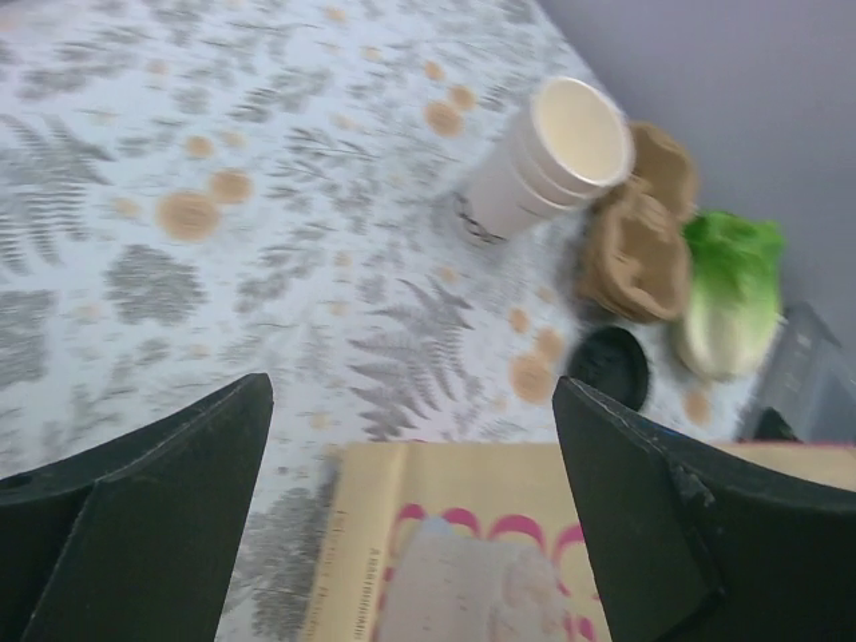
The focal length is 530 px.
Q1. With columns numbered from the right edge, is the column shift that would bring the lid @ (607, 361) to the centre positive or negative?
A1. positive

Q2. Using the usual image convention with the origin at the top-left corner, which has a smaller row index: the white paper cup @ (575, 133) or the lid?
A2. the white paper cup

